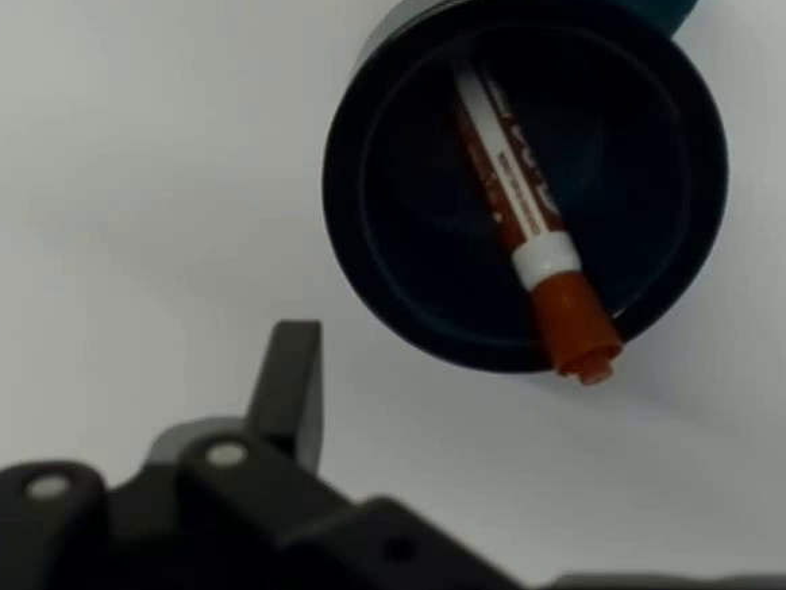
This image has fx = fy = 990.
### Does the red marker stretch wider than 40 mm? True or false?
False.

